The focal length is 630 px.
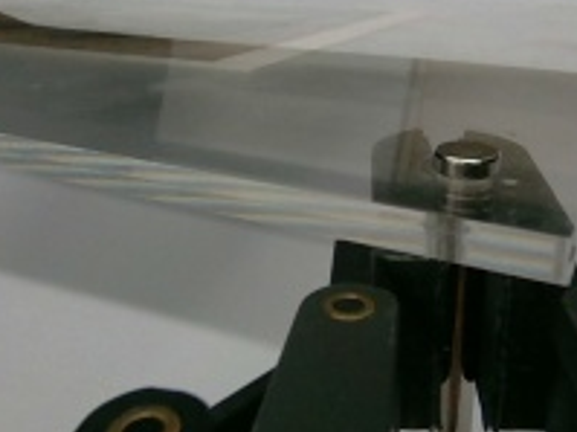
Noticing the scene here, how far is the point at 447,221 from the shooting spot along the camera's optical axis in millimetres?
76

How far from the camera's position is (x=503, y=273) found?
0.074m

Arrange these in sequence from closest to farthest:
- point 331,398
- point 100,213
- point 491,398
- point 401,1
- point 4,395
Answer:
point 331,398, point 491,398, point 4,395, point 100,213, point 401,1

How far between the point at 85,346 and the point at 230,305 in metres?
0.045

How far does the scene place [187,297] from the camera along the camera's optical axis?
0.208 metres

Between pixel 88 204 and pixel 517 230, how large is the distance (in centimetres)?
20.7

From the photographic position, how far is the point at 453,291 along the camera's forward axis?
8.1 centimetres

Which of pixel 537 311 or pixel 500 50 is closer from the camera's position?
pixel 537 311

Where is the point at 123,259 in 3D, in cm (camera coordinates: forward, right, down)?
(22.7, -5.5, 1.4)

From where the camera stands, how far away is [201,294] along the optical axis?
0.208 meters

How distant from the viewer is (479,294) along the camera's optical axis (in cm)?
8.0

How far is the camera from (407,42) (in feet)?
0.917

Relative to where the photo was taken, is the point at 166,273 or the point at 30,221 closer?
the point at 166,273

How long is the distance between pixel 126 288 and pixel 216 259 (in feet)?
0.099

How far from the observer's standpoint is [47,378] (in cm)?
20.1

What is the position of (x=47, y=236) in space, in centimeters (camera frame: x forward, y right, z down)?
(24.6, -8.6, 0.7)

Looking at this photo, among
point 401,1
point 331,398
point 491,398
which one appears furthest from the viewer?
point 401,1

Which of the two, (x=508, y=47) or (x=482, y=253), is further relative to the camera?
(x=508, y=47)

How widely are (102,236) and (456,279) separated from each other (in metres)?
0.179

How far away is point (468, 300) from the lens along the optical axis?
81mm

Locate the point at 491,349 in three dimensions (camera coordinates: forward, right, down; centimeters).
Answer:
(7.7, 2.5, 1.7)

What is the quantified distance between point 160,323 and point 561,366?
0.150 m

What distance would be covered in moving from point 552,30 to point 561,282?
8.80 inches
